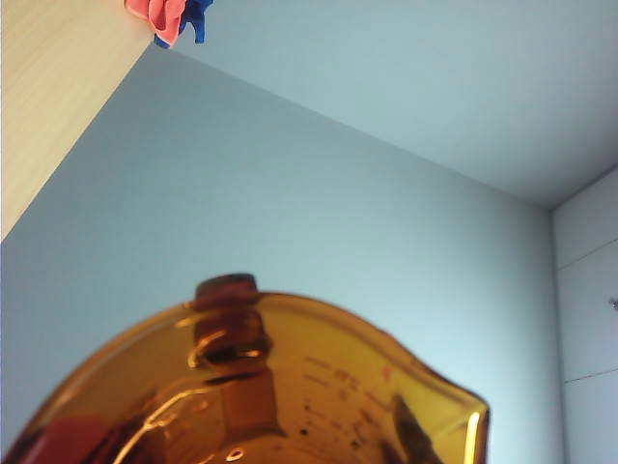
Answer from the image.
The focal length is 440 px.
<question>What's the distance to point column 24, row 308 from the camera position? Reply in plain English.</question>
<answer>Its depth is about 1.47 metres.</answer>
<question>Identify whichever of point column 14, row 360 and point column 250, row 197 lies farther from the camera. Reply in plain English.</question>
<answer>Point column 250, row 197 is further.</answer>
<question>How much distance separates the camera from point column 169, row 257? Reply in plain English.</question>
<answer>I'd say 1.72 metres.</answer>
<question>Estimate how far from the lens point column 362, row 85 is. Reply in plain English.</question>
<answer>2.19 metres from the camera.</answer>
